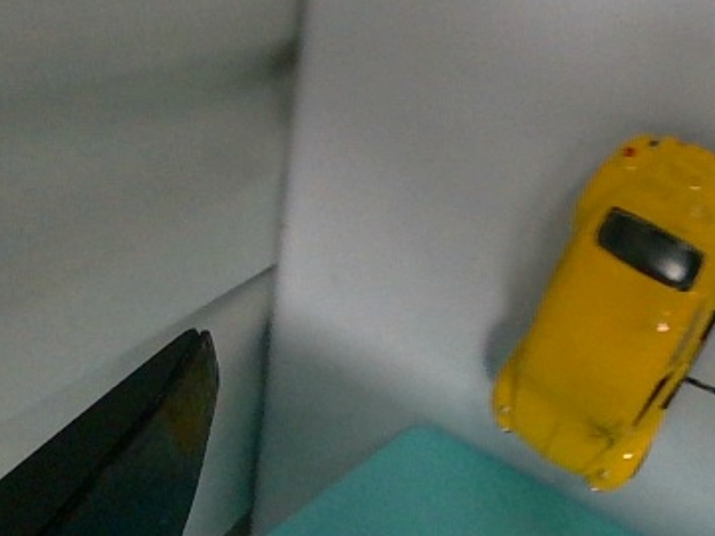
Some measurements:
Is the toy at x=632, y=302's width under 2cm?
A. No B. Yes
A.

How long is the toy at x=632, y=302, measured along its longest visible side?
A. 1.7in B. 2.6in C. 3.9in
C.

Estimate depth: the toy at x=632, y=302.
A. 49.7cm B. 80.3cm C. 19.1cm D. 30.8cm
C.

